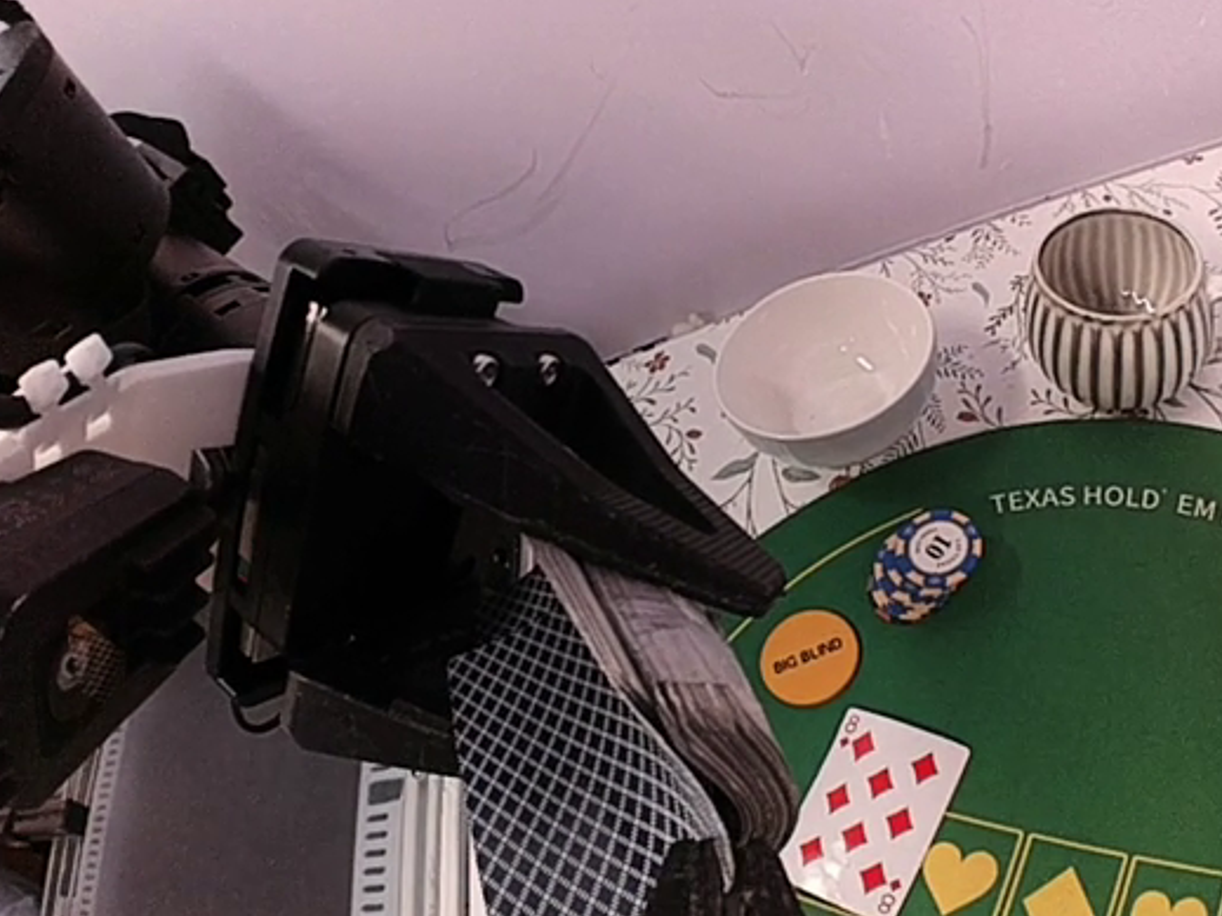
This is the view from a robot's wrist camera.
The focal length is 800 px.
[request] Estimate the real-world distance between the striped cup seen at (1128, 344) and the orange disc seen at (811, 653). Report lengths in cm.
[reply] 20.9 cm
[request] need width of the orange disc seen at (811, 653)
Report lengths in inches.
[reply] 1.9 in
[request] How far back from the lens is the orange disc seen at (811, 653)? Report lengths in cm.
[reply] 37.3 cm
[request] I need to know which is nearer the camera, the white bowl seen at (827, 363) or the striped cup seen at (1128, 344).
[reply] the striped cup
